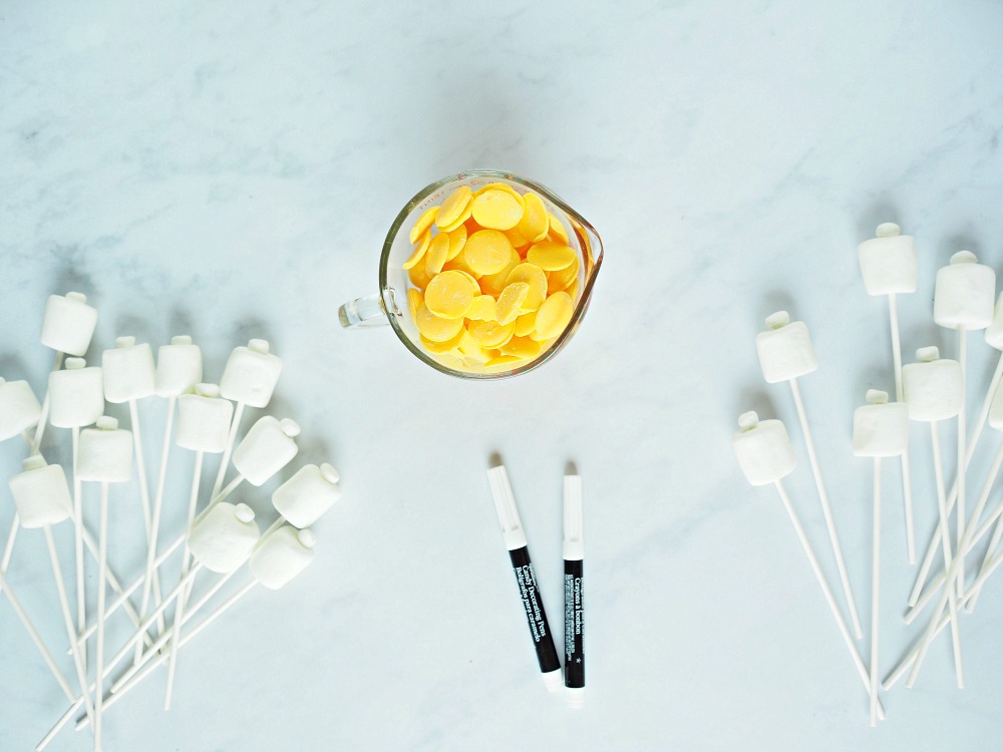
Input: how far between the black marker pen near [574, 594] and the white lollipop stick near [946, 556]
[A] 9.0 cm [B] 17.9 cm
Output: [B]
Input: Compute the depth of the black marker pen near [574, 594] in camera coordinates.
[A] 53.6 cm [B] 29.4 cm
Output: [A]
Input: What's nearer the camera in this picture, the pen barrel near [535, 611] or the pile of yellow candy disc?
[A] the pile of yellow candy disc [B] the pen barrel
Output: [A]
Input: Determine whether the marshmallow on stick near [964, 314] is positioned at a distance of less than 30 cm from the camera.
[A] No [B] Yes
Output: [A]
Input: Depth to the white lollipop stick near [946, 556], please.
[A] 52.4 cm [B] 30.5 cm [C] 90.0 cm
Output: [A]
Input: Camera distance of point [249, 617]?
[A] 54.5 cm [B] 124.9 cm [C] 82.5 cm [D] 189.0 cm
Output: [A]
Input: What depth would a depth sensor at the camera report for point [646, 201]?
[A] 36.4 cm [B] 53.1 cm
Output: [B]
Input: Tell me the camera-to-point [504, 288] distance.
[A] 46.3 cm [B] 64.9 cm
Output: [A]
